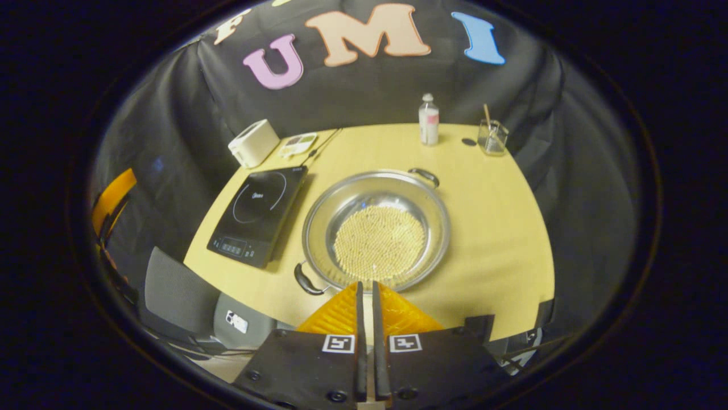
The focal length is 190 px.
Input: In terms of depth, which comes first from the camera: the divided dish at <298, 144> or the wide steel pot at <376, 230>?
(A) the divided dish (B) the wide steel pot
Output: (B)
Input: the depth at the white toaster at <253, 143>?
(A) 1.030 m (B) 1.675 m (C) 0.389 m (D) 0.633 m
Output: (D)
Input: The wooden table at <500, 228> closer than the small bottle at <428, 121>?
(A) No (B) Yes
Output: (B)
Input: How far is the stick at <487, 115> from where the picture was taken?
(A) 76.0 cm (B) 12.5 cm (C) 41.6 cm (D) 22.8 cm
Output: (C)
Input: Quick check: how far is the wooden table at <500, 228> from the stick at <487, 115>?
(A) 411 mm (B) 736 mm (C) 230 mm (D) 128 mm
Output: (A)
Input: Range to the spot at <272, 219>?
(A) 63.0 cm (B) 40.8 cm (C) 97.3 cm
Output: (B)
